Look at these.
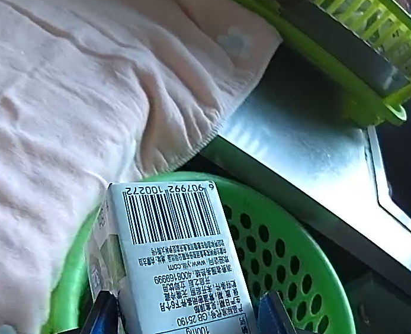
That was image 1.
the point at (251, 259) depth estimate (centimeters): 37.6
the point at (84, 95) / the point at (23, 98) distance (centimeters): 4.7
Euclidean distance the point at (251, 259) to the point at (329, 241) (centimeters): 8.9
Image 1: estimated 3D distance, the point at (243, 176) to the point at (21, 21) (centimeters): 24.6
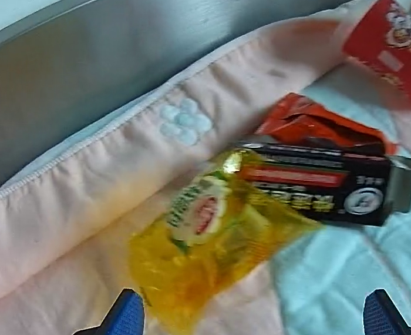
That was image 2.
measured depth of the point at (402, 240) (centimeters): 22.3
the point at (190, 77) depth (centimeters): 29.9
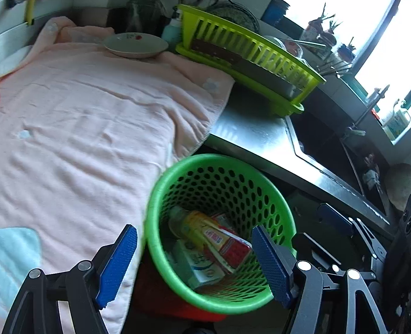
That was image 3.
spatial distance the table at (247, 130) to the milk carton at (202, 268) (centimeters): 29.5
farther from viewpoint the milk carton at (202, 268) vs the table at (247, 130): table
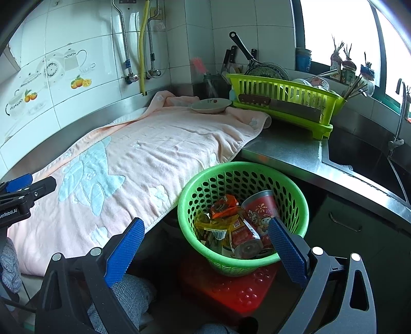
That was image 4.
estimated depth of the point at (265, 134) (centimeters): 46.7
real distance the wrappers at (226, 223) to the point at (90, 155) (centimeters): 48.0
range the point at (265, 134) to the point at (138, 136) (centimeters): 42.2
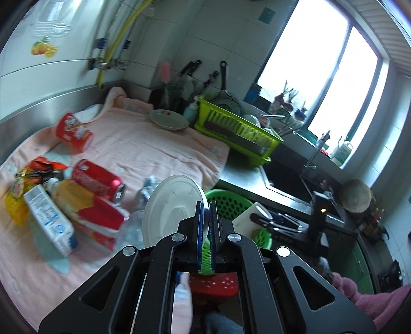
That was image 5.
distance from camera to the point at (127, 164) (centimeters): 38.0
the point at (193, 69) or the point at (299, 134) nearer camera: point at (193, 69)
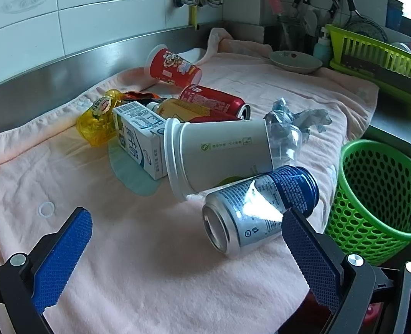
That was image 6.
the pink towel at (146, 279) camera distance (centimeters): 19.8
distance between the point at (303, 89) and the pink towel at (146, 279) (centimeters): 54.8
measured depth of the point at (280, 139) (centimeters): 29.7
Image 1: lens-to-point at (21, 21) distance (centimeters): 27.0
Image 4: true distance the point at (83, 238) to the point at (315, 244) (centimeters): 61.5
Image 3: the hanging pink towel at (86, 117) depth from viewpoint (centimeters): 23.5
